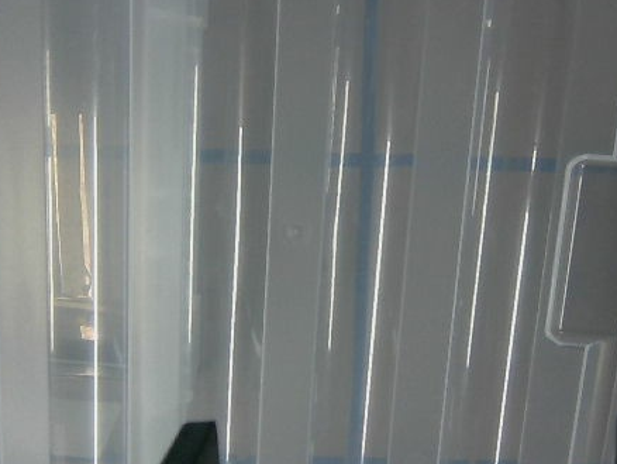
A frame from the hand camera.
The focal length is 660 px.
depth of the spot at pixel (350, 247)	19 in.
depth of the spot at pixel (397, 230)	19 in.
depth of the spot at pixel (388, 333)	20 in.
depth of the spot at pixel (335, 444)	21 in.
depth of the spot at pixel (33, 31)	16 in.
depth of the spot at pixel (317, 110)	18 in.
